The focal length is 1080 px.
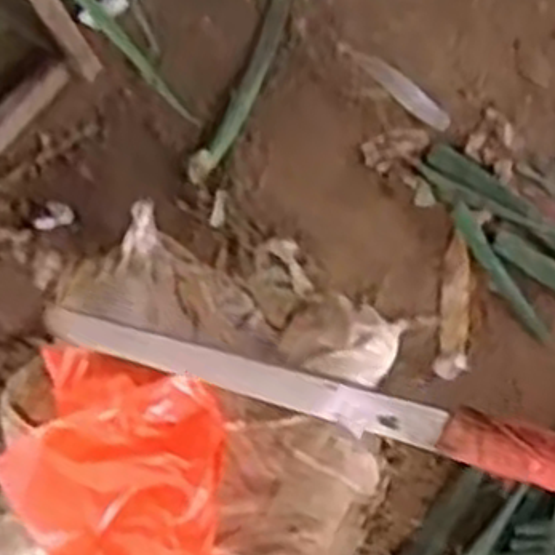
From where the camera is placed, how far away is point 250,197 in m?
1.249

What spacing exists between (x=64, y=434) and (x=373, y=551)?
1.169 feet

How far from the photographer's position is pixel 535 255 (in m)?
1.153

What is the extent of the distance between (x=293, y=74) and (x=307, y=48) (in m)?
0.036

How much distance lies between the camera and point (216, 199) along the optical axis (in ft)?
4.105

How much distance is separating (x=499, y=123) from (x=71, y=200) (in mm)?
494

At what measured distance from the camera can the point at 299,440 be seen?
898 millimetres

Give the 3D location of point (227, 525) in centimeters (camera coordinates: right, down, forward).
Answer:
(-4.0, 20.4, 89.0)

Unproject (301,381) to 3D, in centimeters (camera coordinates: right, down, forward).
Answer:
(1.6, 6.8, 70.7)

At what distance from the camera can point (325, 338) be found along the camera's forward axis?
36.33 inches

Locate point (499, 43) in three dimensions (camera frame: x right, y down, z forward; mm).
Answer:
(261, -274, 1268)

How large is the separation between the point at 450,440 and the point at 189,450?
1.031 feet

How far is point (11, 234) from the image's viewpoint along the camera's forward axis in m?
1.270

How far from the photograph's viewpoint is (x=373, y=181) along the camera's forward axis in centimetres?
124.0

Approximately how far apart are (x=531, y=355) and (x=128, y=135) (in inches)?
21.14

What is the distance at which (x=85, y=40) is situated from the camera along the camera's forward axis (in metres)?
1.268

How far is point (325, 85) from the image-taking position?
1.294m

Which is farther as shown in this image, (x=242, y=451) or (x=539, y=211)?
(x=539, y=211)

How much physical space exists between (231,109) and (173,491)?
0.561m

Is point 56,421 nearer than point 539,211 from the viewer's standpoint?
Yes
